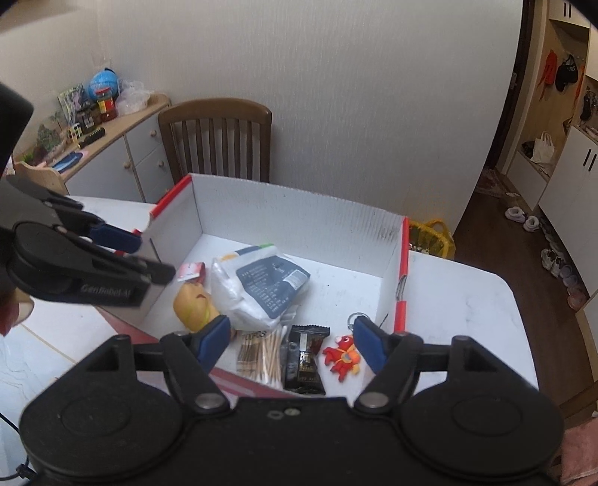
Q1. For my depth test, please say which of the small keychain at 342,357 and the spot at pixel 97,255 is the farther object.
A1. the small keychain at 342,357

Q2. How far from the camera would you say the spot at pixel 331,329 is?
A2. 32 cm, roughly.

Q3. How far into the scene is the spot at pixel 405,438, counting from the camera?
A3. Around 4 cm.

